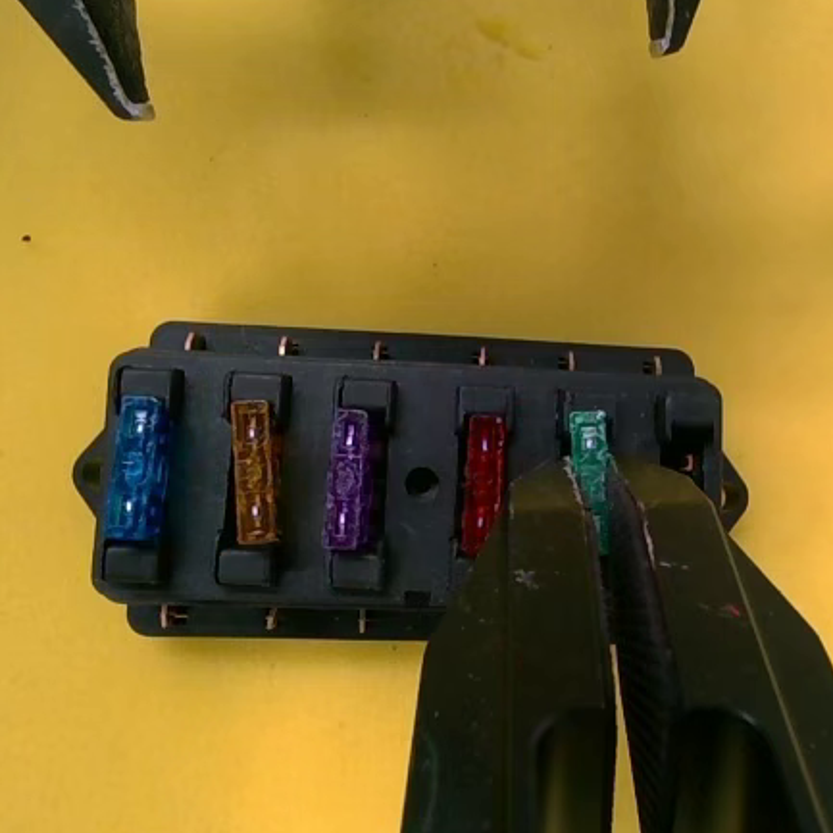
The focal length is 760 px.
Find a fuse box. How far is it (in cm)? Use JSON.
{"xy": [302, 483], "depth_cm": 11.1}
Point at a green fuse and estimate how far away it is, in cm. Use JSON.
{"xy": [589, 426], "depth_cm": 10.7}
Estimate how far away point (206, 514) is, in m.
0.109
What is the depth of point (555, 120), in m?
0.149
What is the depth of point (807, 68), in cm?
15.5
